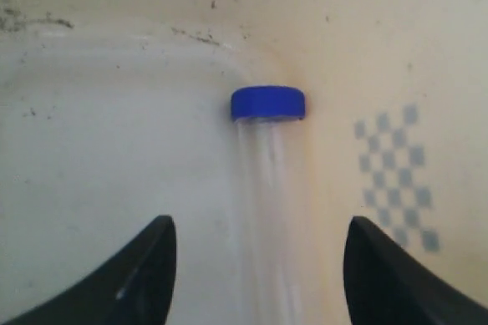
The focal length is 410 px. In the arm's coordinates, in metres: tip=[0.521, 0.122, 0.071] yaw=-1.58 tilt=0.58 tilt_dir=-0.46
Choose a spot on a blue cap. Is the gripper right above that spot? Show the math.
Blue cap: pixel (281, 103)
Where the gripper would land: (220, 230)
Gap right in the picture ≈ 0.023 m
Gap up in the picture ≈ 0.057 m
Picture right, in the arm's axes = (cos(yaw), sin(yaw)) = (cos(-1.58), sin(-1.58)) = (-0.009, -1.000)
Picture up, in the arm's axes = (-sin(yaw), cos(yaw)) = (1.000, -0.009)
Move = gap right × picture right + gap up × picture up = 0.023 × (-0.009, -1.000) + 0.057 × (1.000, -0.009) = (0.057, -0.024) m
New position = tip + move = (0.521, 0.122) + (0.057, -0.024) = (0.578, 0.098) m
Distance to move = √(0.057² + (-0.024)²) = 0.062 m
Lined up (within 0.02 m)? 0.062 ≥ 0.02, so no
